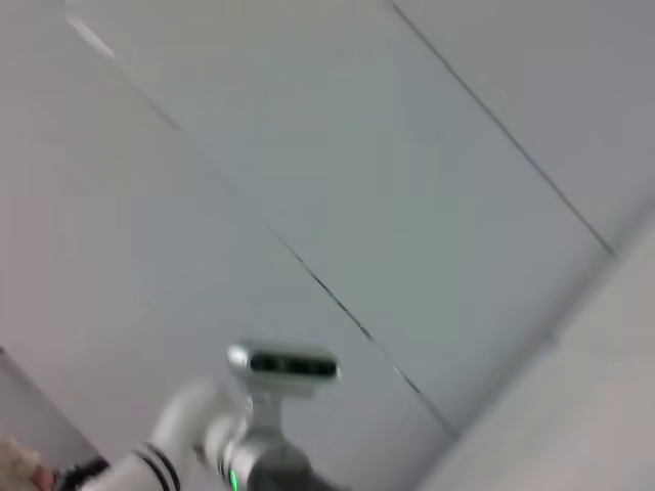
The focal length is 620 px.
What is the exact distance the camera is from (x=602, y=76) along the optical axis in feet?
3.61

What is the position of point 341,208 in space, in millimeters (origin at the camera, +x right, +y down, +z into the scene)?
(12, -64, 1008)

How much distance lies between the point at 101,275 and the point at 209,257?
0.16 m

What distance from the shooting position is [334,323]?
3.267 feet

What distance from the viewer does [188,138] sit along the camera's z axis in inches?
37.70

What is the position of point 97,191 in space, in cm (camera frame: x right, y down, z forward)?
(-34.9, -8.2, 92.4)

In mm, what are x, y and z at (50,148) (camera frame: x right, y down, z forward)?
(-412, -144, 911)

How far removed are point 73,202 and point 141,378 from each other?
0.28m

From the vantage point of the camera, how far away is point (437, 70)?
104.6cm

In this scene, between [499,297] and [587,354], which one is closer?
[587,354]

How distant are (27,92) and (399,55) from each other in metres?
0.57

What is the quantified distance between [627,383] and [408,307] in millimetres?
361

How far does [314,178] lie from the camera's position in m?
1.00

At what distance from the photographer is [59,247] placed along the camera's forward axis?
90.8cm

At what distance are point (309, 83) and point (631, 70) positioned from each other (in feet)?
1.91

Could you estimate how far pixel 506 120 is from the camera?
1062 millimetres

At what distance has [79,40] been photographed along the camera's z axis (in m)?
0.93

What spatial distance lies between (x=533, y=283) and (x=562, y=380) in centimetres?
22.3

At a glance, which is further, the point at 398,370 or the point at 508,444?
the point at 398,370

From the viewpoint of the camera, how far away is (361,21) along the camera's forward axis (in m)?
1.02

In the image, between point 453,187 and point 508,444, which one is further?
point 453,187
